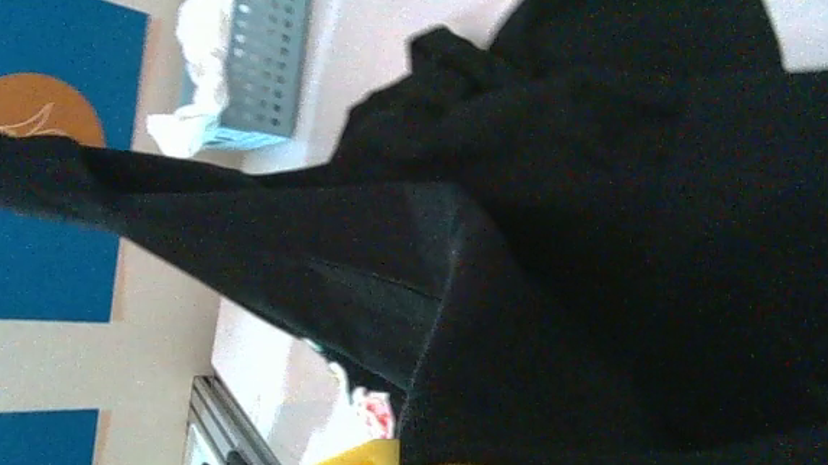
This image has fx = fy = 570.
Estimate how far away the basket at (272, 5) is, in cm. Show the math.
Physical span ≈ 7.7 cm
Edges: (232, 27), (305, 41)
Span in the image = sqrt((305 - 232)^2 + (41 - 27)^2) = 74 px
Distance from the camera = focal length * physical span / span in the image = 570 * 7.7 / 74 = 59.3 cm
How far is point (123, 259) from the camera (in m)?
0.76
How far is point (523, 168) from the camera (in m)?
0.27
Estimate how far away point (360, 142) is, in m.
0.34
